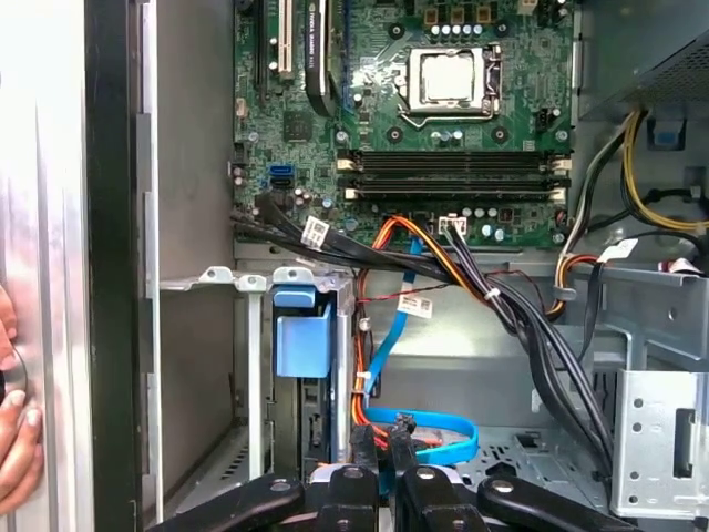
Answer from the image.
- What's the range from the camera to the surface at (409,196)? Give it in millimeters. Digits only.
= 308
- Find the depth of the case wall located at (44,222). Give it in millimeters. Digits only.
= 363
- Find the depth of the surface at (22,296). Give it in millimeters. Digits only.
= 368
